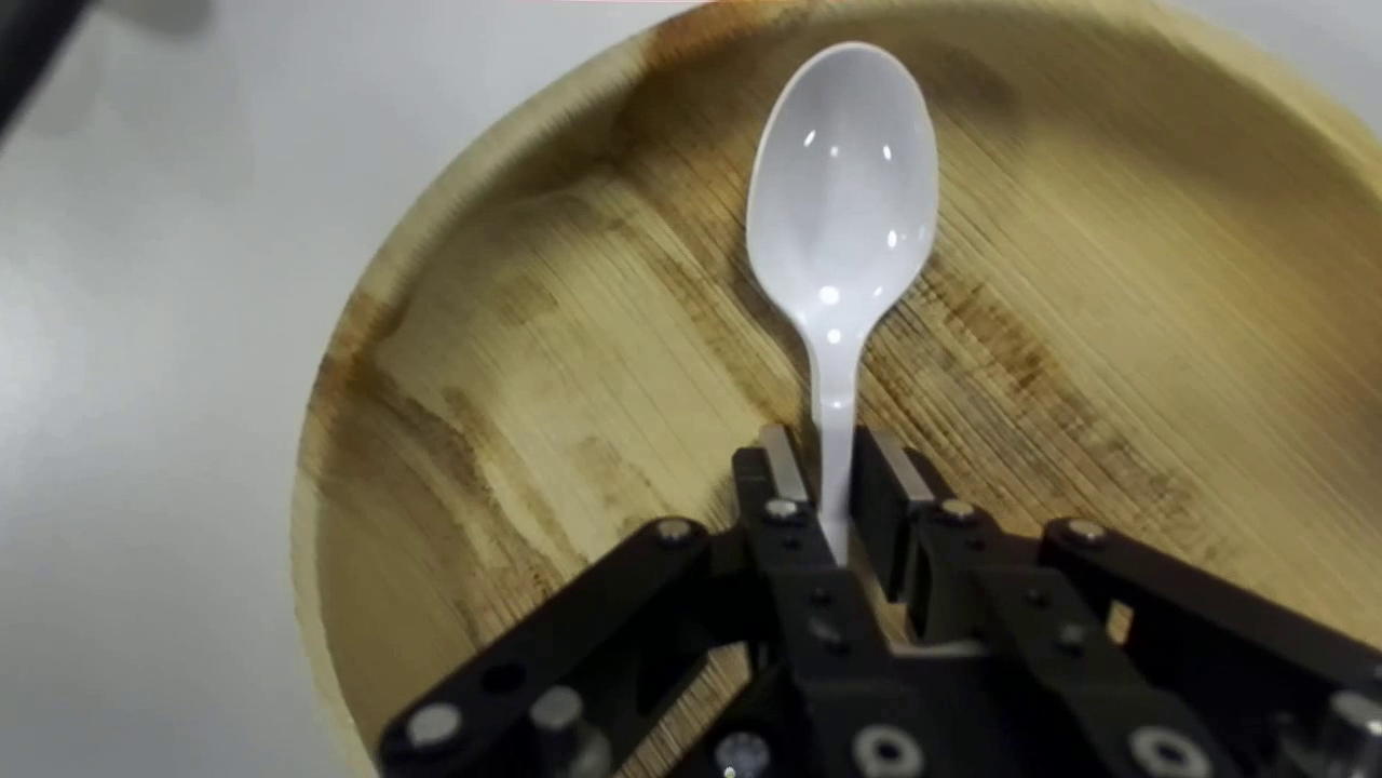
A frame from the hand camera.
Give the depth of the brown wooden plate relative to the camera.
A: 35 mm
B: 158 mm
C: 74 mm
B
